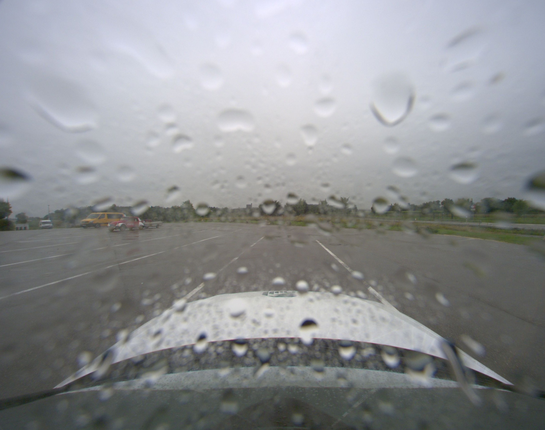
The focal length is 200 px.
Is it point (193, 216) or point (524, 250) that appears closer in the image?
point (524, 250)

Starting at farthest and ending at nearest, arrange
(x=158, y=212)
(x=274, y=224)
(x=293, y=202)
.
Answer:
1. (x=158, y=212)
2. (x=293, y=202)
3. (x=274, y=224)

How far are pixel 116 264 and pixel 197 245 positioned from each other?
4424 mm

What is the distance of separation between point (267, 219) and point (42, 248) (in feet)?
90.3

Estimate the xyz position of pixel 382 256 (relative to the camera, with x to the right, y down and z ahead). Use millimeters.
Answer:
(3749, 1495, 7221)

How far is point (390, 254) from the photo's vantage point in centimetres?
764

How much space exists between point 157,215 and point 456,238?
83.8 metres

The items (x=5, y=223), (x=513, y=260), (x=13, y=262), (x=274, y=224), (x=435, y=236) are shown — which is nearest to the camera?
(x=513, y=260)

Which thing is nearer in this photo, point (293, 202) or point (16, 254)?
point (16, 254)

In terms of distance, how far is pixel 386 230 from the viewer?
17.1m

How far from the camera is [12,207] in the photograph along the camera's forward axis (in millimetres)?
35808

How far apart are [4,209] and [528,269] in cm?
6046

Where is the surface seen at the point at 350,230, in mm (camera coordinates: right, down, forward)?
(6747, 1484, 18532)

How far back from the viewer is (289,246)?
10.1 metres

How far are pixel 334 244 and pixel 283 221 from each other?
827 inches

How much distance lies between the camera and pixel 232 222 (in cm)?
3842

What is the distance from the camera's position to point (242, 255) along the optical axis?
7.78m

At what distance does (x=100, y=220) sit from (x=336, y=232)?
33.2 m

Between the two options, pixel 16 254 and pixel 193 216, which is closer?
pixel 16 254

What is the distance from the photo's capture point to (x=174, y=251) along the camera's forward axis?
890 centimetres

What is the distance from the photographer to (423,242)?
399 inches

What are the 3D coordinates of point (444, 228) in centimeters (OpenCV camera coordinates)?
(1342, 115, 1625)

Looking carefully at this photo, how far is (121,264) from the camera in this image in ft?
21.5
